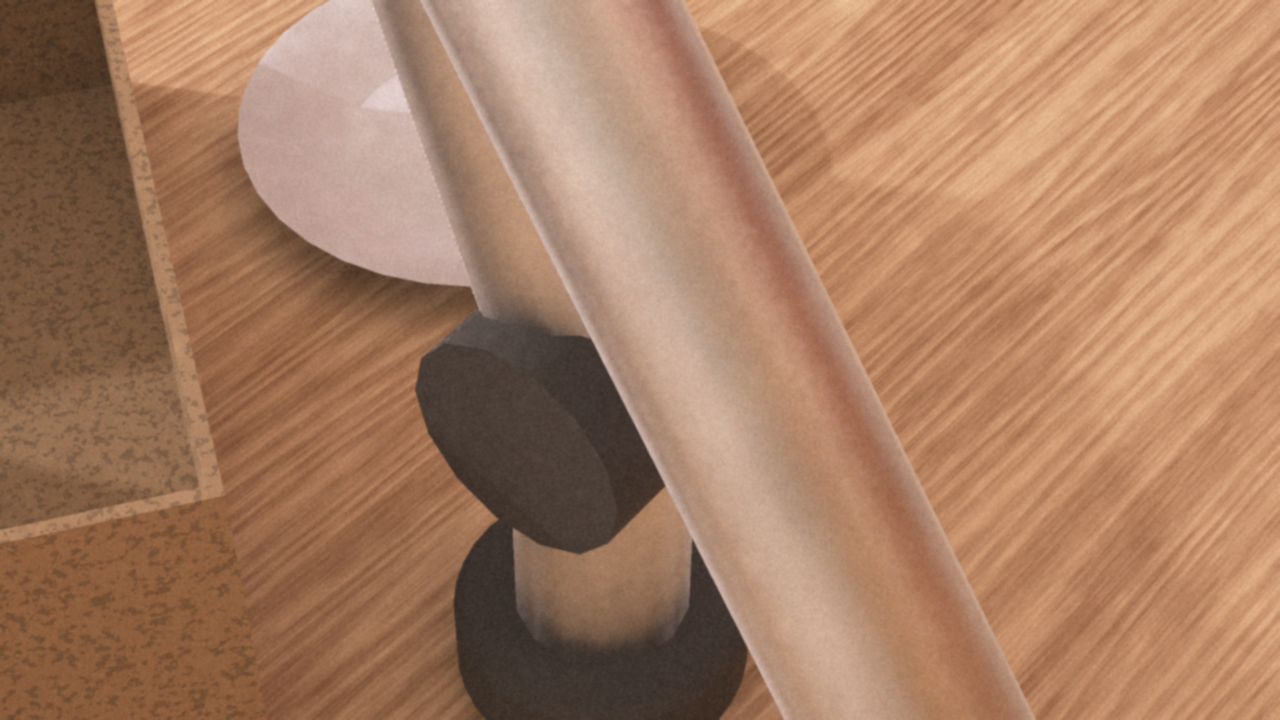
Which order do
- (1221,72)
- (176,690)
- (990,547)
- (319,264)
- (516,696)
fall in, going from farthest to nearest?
(1221,72) > (319,264) > (990,547) > (516,696) > (176,690)

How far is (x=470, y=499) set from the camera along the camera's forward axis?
895mm

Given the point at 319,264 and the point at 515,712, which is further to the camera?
the point at 319,264

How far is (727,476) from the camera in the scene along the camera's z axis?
601 mm

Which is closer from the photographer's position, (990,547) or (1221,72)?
(990,547)

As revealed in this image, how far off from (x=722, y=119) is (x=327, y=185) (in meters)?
0.432

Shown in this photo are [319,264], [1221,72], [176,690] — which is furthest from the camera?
[1221,72]

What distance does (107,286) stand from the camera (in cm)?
96.6

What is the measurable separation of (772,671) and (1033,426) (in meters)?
0.330

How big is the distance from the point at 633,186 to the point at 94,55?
523 mm

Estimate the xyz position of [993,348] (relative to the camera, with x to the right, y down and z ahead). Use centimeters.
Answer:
(14.6, -0.5, 95.3)

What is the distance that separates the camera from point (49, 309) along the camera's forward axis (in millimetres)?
957

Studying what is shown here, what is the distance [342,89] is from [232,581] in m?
0.389

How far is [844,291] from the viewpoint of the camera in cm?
97.4

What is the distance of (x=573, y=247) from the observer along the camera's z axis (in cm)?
59.9

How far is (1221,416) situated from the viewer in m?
0.929

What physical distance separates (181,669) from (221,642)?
0.017 metres

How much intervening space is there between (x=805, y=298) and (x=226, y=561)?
0.208 m

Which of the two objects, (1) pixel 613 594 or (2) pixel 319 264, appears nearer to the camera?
(1) pixel 613 594

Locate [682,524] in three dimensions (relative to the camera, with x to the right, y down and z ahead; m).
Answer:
(0.014, 0.055, 0.770)

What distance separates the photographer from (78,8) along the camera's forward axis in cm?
101.8

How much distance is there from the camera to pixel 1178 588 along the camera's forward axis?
0.870 metres

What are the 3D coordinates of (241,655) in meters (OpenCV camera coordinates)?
(-0.127, 0.094, 0.734)
